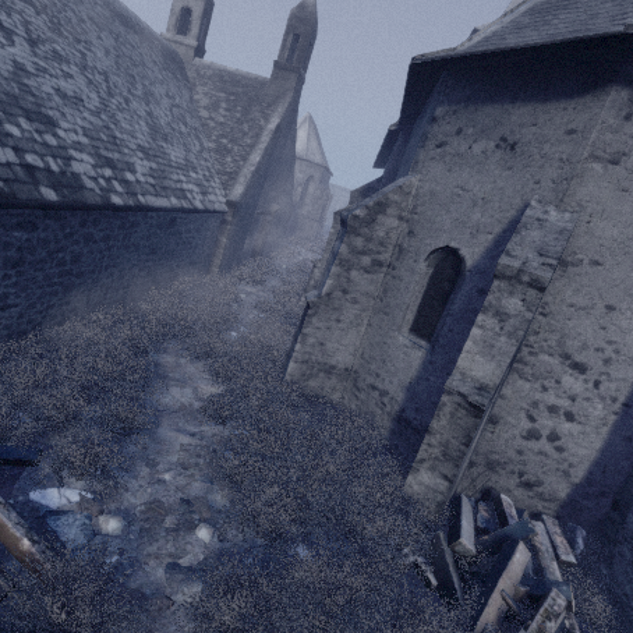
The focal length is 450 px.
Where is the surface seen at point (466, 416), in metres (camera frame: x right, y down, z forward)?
(2.10, 1.40, 6.57)

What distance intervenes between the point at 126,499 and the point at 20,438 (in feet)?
5.42

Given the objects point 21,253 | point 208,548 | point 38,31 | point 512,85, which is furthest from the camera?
point 38,31

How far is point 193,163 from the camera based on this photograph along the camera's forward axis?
1508 cm

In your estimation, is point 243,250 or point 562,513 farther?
point 243,250

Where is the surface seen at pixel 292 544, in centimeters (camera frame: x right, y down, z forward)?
(-31, 271, 543)

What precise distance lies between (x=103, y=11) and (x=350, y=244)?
12.8 meters

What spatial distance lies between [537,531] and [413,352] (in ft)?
11.2

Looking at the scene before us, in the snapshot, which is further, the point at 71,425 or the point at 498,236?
the point at 498,236

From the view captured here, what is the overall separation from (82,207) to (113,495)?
5.14 m

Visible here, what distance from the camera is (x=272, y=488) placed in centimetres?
611

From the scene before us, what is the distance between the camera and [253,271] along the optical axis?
2100cm

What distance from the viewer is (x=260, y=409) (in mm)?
8381

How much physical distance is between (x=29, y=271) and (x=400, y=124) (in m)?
11.9

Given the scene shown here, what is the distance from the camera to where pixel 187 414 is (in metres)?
7.72

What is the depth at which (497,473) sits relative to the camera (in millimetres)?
7815

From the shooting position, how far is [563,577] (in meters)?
6.45

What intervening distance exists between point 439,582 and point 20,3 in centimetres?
1340

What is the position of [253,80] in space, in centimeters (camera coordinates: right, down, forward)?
(-318, -1168, 2136)

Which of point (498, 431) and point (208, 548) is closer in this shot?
point (208, 548)

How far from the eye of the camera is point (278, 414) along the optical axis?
819 centimetres

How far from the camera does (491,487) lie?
788cm

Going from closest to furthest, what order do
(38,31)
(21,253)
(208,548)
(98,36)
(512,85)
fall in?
1. (208,548)
2. (21,253)
3. (512,85)
4. (38,31)
5. (98,36)
